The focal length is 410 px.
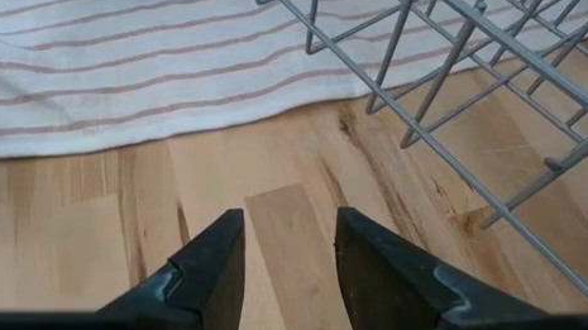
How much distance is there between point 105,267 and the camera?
258 mm

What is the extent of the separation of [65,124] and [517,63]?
389mm

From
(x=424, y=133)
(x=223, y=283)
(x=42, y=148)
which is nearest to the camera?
(x=223, y=283)

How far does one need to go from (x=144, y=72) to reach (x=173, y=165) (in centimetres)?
9.6

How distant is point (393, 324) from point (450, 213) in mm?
244

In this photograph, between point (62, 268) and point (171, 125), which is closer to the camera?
point (62, 268)

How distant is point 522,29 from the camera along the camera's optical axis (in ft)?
1.295

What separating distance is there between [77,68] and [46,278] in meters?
0.179

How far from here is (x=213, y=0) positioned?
1.267ft

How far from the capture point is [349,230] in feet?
0.313

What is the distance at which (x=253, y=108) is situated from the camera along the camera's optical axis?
328 millimetres

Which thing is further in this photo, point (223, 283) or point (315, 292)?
point (315, 292)

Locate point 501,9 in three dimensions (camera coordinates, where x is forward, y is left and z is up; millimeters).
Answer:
(406, -199, 151)

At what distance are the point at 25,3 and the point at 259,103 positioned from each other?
258 millimetres

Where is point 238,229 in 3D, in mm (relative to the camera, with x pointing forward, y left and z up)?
(87, 12, -14)

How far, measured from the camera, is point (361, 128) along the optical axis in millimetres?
329

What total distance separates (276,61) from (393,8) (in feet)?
0.440

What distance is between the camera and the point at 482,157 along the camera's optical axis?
0.325m

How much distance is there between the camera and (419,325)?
66mm

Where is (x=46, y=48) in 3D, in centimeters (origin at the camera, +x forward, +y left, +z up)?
(34.0, 22.2, 10.4)

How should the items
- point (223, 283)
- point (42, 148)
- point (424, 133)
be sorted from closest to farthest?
point (223, 283), point (424, 133), point (42, 148)

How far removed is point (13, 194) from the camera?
27.6 centimetres

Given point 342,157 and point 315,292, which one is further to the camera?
point 342,157
